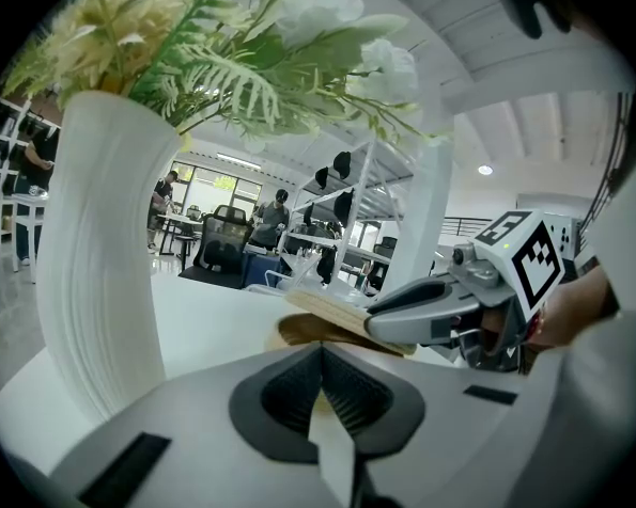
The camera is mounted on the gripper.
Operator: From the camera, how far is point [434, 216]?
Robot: roughly 103.1 cm
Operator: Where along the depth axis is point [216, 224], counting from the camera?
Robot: roughly 148.2 cm
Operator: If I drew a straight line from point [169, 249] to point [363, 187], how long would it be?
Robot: roughly 383.5 cm
